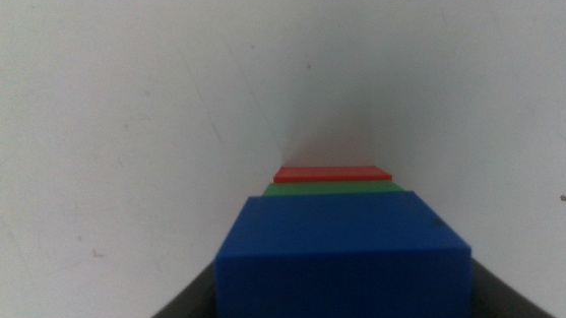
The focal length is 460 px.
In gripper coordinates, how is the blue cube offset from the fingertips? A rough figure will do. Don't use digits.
Left: zero centimetres; up: two centimetres; back: two centimetres.
